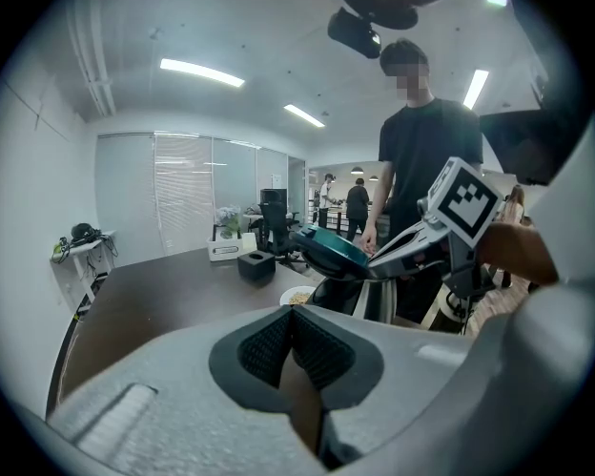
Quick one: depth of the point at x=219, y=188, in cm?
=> 271.1 cm
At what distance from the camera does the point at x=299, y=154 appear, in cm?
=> 429.2 cm
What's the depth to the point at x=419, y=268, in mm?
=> 146 mm
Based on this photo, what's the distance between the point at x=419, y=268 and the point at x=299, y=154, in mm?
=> 4992 mm
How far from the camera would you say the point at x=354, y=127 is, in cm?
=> 333.8 cm
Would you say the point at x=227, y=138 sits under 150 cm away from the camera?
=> no
